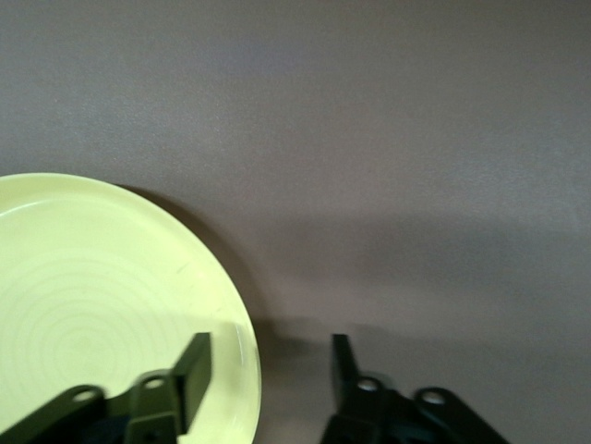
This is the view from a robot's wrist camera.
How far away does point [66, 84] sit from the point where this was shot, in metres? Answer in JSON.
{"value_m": 0.167}
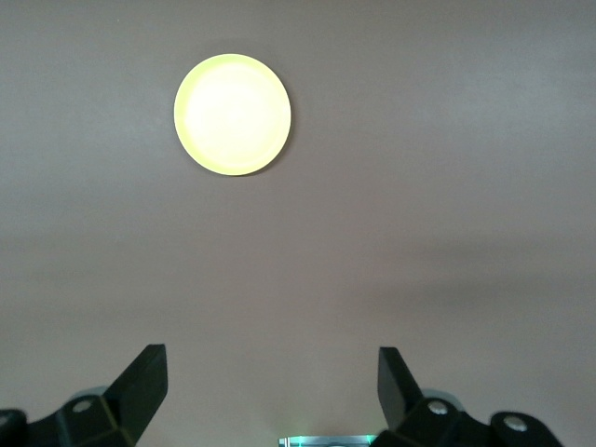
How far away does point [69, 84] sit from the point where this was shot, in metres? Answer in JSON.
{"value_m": 0.581}
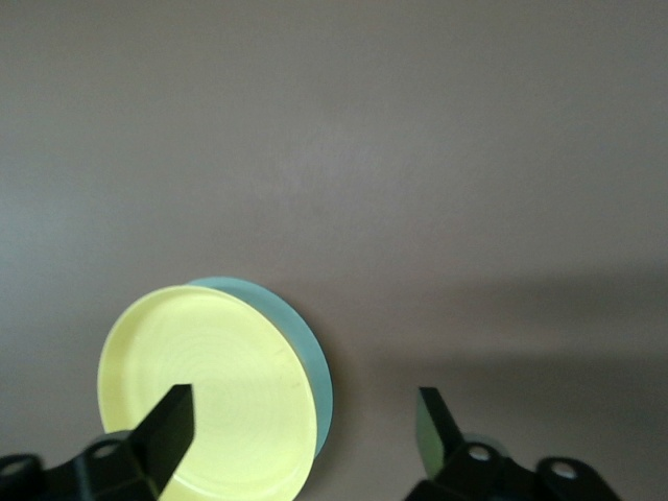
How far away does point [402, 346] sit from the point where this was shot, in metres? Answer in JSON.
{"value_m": 0.281}
